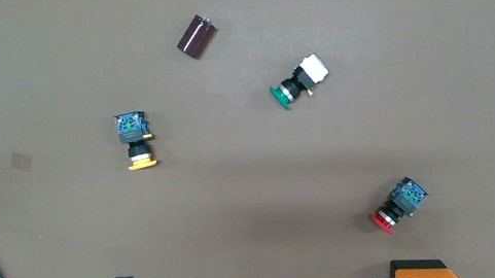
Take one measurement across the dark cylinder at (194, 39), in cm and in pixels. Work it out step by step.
True span ≈ 5.4 cm
Edge pixels: (186, 54), (207, 18)
Span in pixels = √((207 − 186)² + (54 − 18)²) = 42 px
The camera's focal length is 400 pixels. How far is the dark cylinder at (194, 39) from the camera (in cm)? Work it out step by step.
Distance = focal length × true span / span in pixels = 400 × 5.4 / 42 = 51.4 cm
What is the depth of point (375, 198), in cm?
57.3
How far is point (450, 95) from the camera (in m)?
0.55
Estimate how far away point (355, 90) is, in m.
0.55
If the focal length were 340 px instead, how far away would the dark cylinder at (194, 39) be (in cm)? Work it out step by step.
Distance = focal length × true span / span in pixels = 340 × 5.4 / 42 = 43.7 cm
